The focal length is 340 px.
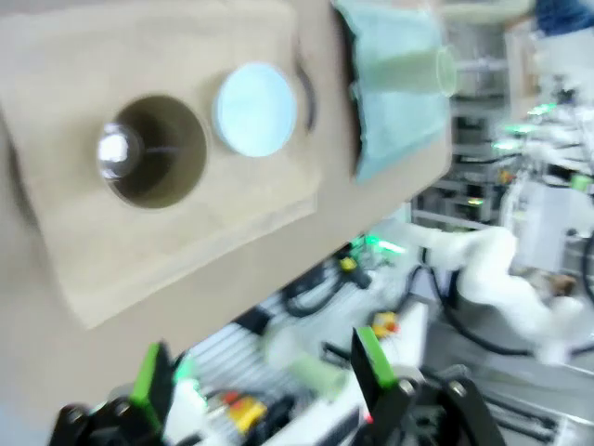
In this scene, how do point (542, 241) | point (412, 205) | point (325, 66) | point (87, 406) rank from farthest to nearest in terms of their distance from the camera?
point (412, 205) > point (542, 241) > point (325, 66) > point (87, 406)

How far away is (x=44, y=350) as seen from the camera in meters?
0.318

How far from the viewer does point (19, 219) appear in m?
0.282

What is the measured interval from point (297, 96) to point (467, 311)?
3.903 meters

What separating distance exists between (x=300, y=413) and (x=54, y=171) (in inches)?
35.22

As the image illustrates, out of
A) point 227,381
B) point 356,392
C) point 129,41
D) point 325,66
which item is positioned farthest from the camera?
point 356,392

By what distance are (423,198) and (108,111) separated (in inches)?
112.31

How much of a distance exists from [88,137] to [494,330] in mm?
3998

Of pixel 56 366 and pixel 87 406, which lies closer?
pixel 56 366

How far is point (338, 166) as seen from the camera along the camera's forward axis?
23.94 inches

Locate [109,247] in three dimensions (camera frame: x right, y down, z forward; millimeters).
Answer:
(-213, 21, 359)

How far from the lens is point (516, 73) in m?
1.609

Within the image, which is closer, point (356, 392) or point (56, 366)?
point (56, 366)

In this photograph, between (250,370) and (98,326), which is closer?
(98,326)

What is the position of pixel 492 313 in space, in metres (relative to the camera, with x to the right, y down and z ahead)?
(2.340, 0.965, 3.313)

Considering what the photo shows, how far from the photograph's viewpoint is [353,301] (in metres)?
1.006

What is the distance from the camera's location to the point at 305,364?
0.806 metres

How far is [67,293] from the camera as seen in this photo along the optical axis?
0.323m

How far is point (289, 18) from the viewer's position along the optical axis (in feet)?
1.399

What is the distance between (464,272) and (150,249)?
753mm

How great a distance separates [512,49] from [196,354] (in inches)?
88.45

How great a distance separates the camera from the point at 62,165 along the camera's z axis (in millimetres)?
302

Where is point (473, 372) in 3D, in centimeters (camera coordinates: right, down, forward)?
(197.9, 152.6, 301.4)
